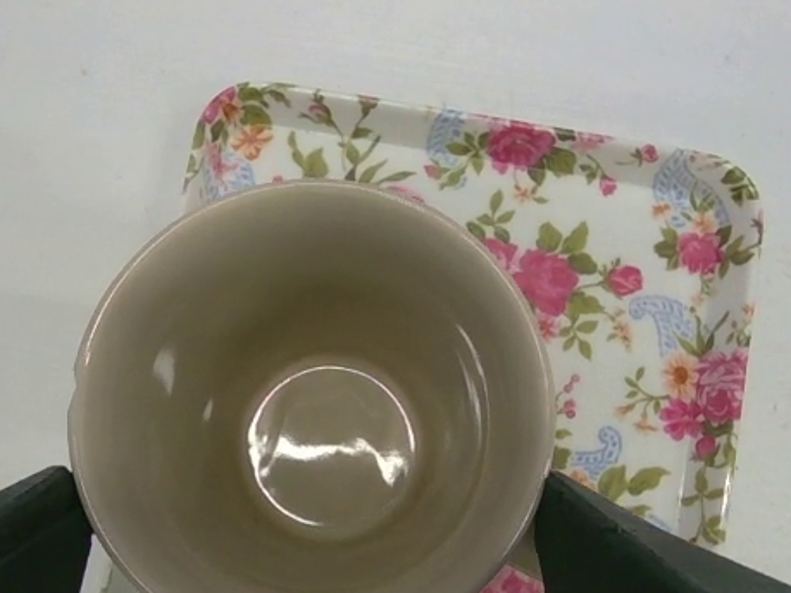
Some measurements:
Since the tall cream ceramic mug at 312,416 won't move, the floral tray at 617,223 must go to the left in the image to meet it.
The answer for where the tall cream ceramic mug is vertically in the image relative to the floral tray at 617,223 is down.
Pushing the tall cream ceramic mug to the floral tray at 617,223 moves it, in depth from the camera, farther
